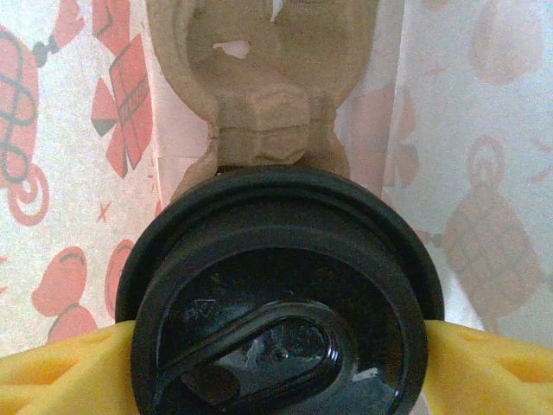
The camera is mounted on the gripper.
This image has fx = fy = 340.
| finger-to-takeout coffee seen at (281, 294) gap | 0.8 inches |
